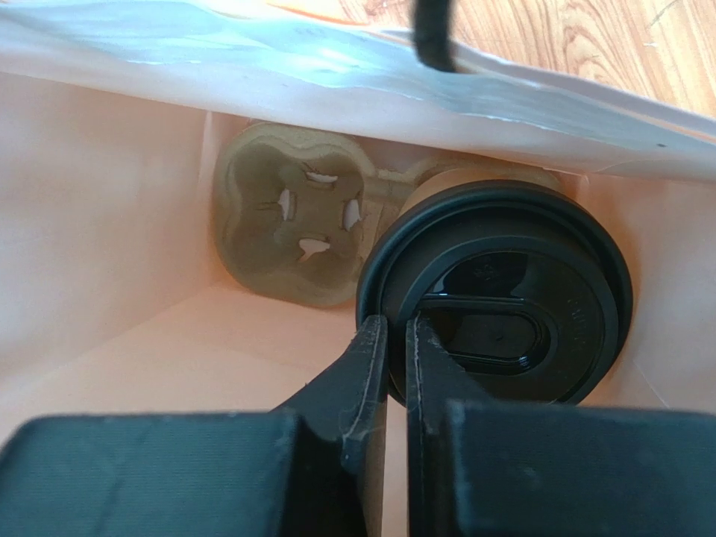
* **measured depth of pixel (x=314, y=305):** 31.6 centimetres
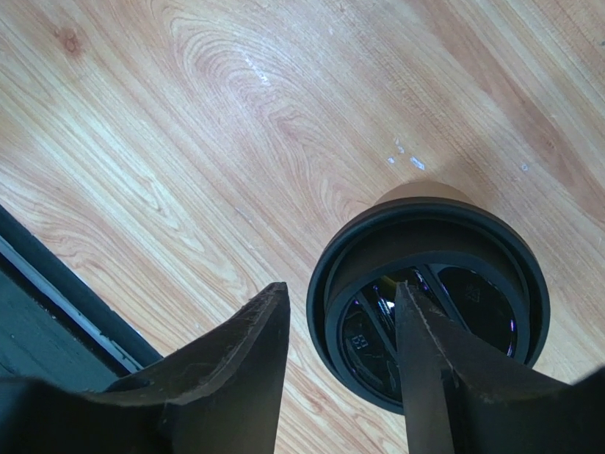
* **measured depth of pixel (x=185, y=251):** 29.6 centimetres
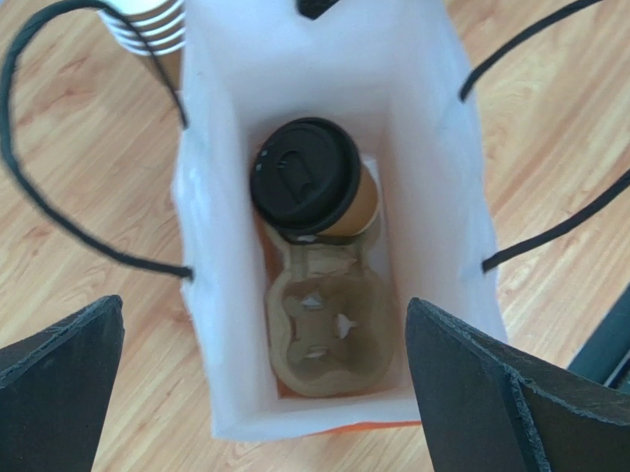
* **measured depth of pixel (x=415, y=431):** 43.7 centimetres
